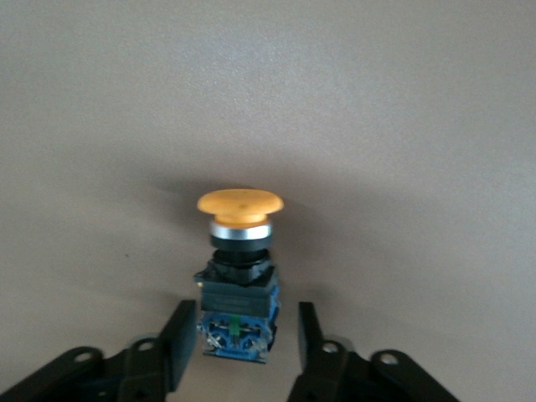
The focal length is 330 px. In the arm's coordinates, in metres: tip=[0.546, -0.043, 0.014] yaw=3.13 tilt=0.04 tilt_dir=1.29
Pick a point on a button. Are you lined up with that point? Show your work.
Button: pixel (240, 277)
Going straight down, the gripper lands at: (248, 320)
Offset right in the image ≈ -0.002 m
Offset up in the image ≈ 0.028 m
Image right, in the arm's axes = (cos(yaw), sin(yaw)) = (cos(3.13), sin(3.13)) = (-1.000, 0.012)
Image up, in the arm's axes = (-sin(yaw), cos(yaw)) = (-0.012, -1.000)
Move = offset right × image right + offset up × image up = -0.002 × (-1.000, 0.012) + 0.028 × (-0.012, -1.000) = (0.002, -0.028) m
Goal = tip + move = (0.546, -0.043) + (0.002, -0.028) = (0.548, -0.071) m
Distance to move = √(0.002² + (-0.028)²) = 0.028 m
Lined up (within 0.02 m)? 0.028 ≥ 0.02, so no
